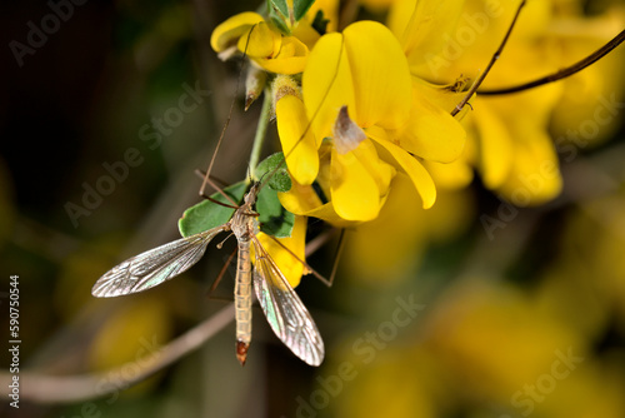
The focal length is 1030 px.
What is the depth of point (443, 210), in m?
0.183
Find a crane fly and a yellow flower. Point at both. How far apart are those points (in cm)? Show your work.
Crane fly: at (264, 283), depth ≈ 12.7 cm
Yellow flower: at (361, 127), depth ≈ 11.4 cm
Gap in the image plane ≈ 2.1 cm
Depth gap = 12.7 - 11.4 = 1.3 cm
Straight-line distance = sqrt(gap in the image plane^2 + depth gap^2) = sqrt(2.1^2 + 1.3^2) = 2.5 cm
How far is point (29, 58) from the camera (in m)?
0.173
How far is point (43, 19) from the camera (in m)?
0.167
